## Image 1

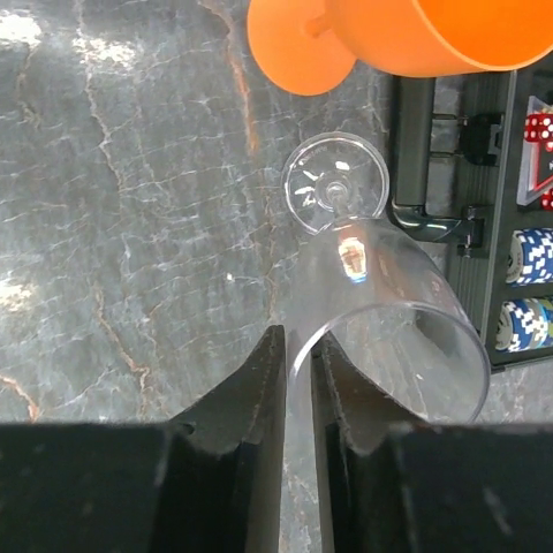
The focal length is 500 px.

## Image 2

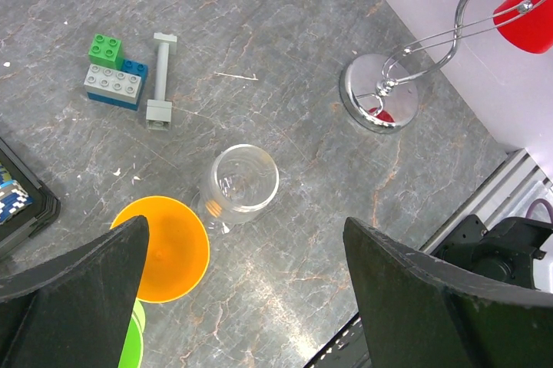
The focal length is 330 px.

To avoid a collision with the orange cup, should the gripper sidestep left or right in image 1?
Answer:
left
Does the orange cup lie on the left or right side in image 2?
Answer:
left
